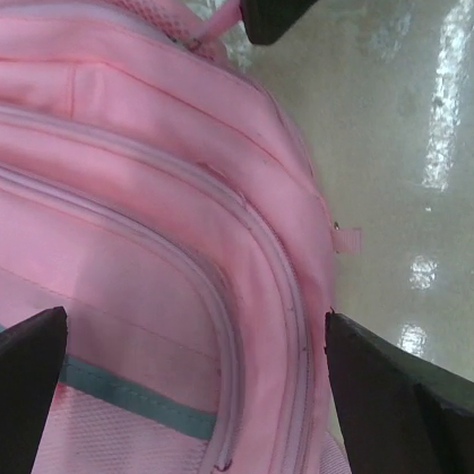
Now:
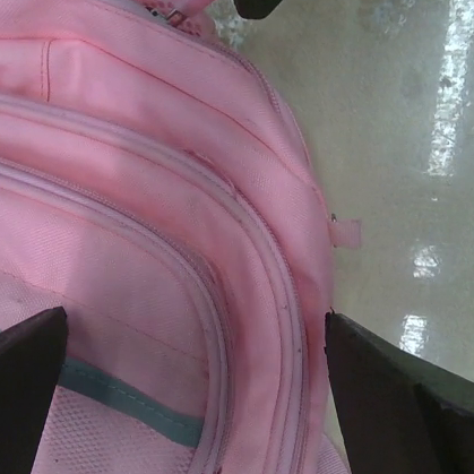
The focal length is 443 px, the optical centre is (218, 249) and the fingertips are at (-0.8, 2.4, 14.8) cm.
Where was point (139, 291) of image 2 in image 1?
[153, 295]
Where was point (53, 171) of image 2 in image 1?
[74, 183]
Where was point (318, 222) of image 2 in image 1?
[322, 229]
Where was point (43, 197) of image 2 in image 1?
[63, 207]
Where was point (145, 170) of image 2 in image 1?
[161, 181]
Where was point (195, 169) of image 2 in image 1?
[207, 180]
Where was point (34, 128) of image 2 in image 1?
[58, 143]
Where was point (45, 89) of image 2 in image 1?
[70, 107]
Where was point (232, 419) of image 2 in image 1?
[242, 414]
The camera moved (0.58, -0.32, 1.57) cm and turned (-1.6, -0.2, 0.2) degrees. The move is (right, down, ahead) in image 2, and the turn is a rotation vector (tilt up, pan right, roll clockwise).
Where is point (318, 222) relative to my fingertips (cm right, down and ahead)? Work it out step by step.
In image 1: (322, 229)
Lens distortion: small
Without the rotation = (322, 229) rotated by (1.6, 0.2, -0.2) degrees = (324, 216)
Disparity in x = 324 - 318 = 6 px, too small to triangulate
Depth ≈ 15.7 cm
Right of the camera = (x - centre x) × depth / focal length = (318 - 218) × 15.7 / 443 = 3.5 cm
Down from the camera = (y - centre y) × depth / focal length = (222 - 249) × 15.7 / 443 = -1.0 cm
Offset = (right, down, depth) - fingertips = (3.5, -1.0, 15.7) - (-0.8, 2.4, 14.8) = (4.3, -3.4, 0.9) cm
Between the fingers? no
